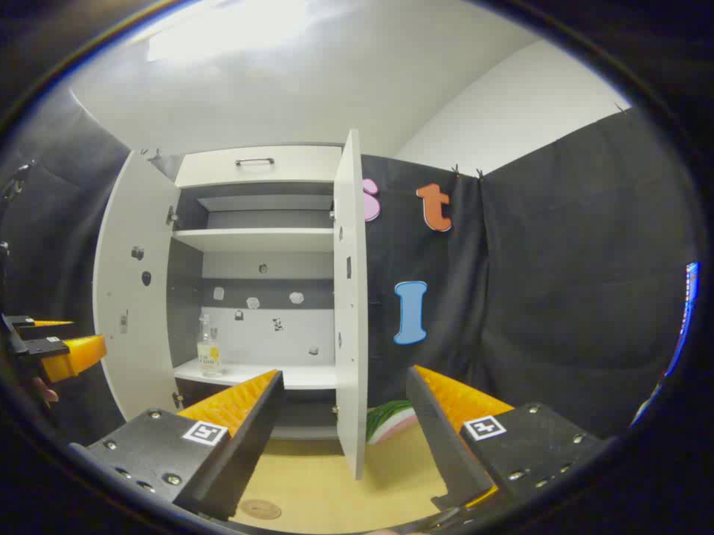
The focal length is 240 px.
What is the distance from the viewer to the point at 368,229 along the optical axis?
0.986m

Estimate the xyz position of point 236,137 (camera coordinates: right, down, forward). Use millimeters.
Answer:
(-1217, -1542, 1891)

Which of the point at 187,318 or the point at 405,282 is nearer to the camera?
the point at 187,318

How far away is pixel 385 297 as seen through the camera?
0.980m

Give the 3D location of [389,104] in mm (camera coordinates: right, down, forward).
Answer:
(327, -1702, 1698)

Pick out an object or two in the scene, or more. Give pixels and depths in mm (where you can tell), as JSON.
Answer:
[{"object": "coaster", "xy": [259, 509]}, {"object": "bottle", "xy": [208, 348], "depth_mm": 503}]

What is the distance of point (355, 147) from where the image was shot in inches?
14.90

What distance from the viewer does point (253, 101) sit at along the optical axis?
4.705 ft

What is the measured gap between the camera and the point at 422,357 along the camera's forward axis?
989 millimetres

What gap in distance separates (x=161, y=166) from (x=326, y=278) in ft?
3.200

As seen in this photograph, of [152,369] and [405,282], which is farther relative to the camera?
[405,282]

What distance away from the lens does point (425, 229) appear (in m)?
1.064

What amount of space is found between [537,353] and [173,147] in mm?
3485

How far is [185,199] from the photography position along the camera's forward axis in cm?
55.5

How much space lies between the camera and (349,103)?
1674 millimetres

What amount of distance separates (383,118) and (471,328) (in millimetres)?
2194

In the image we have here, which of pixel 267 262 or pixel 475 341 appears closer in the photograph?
pixel 267 262

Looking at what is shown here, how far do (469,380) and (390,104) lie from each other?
2485mm
